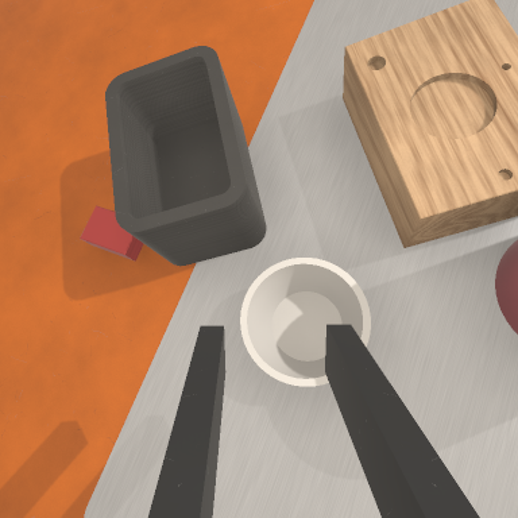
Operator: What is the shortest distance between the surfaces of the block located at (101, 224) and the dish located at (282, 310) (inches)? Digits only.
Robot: 4
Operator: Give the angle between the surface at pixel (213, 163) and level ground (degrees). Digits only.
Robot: 0
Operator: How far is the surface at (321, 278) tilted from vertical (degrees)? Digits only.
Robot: 20
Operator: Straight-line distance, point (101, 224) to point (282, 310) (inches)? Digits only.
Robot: 6
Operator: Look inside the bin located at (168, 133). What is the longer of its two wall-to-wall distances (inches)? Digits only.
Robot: 4
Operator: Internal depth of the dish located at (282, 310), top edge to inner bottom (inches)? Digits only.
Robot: 1
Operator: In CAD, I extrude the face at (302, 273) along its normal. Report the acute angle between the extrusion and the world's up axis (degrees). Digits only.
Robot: 72
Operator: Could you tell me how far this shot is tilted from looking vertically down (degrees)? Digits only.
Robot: 20
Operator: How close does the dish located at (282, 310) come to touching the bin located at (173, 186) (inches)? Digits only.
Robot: 1
